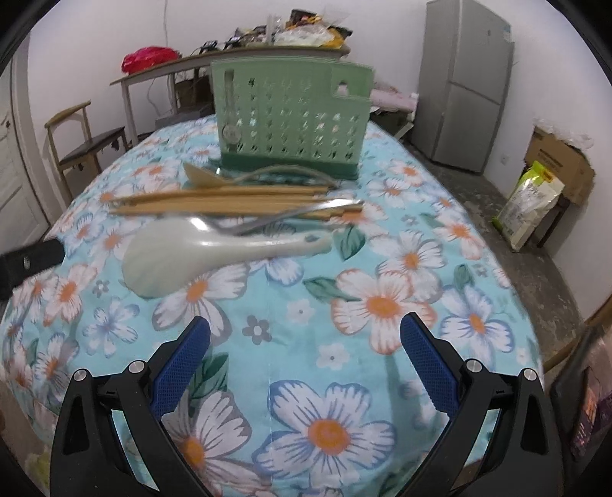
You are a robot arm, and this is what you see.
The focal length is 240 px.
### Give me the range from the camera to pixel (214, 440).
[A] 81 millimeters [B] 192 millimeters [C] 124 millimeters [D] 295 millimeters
A

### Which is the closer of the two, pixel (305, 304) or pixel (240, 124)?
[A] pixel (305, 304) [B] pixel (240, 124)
A

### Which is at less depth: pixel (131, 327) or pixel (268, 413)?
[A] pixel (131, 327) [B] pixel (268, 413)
B

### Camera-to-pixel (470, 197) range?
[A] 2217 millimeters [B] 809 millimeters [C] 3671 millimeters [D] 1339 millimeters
D

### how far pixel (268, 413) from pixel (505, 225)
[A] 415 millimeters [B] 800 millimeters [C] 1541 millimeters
C

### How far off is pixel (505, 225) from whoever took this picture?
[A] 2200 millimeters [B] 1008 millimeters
B

